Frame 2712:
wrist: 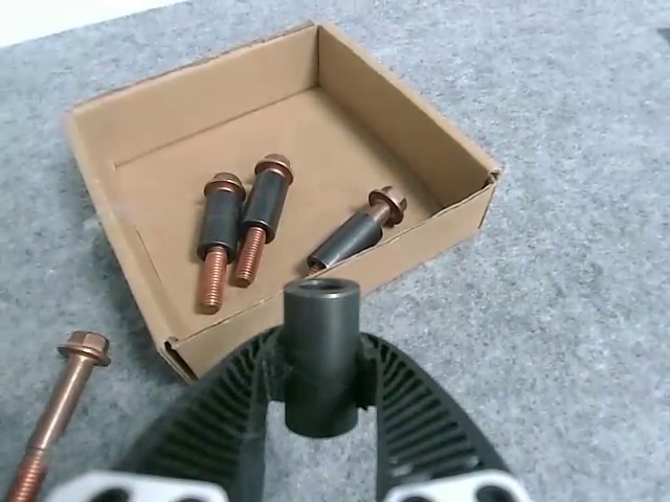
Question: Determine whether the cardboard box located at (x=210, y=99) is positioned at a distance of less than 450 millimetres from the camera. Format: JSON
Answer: {"estimate": true}

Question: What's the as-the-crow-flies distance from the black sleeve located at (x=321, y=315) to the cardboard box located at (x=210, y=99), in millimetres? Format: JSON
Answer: {"estimate_mm": 203}

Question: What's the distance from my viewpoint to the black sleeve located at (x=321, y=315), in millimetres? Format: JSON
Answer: {"estimate_mm": 110}

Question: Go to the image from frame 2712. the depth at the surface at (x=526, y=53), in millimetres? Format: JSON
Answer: {"estimate_mm": 327}

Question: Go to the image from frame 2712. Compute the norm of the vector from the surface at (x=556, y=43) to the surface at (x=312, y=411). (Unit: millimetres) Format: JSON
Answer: {"estimate_mm": 327}

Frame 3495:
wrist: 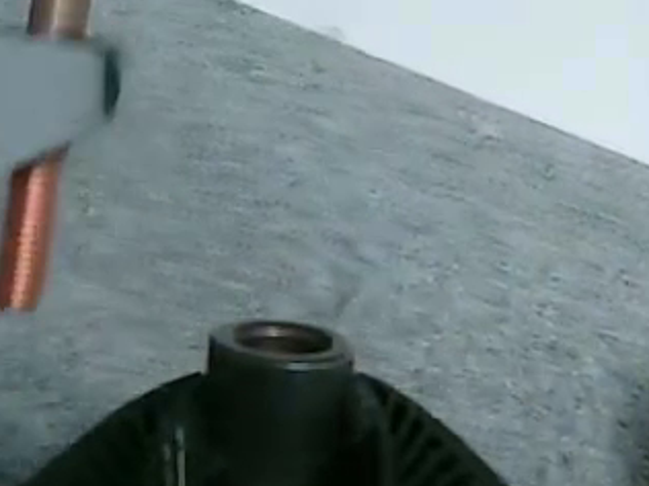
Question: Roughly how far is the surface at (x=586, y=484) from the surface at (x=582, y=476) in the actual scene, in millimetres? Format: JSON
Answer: {"estimate_mm": 3}

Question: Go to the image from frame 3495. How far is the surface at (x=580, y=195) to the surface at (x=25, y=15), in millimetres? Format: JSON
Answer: {"estimate_mm": 269}

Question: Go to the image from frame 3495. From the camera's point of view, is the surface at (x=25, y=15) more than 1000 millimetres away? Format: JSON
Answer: {"estimate": false}

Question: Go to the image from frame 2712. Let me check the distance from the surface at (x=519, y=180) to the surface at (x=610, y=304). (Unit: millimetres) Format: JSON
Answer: {"estimate_mm": 80}

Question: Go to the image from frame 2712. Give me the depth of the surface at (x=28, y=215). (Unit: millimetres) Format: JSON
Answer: {"estimate_mm": 248}

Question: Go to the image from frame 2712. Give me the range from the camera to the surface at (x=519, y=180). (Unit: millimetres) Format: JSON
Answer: {"estimate_mm": 252}

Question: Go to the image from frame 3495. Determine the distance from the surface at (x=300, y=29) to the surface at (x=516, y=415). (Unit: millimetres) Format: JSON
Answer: {"estimate_mm": 265}

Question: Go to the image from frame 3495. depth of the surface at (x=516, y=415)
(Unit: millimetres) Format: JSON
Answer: {"estimate_mm": 293}

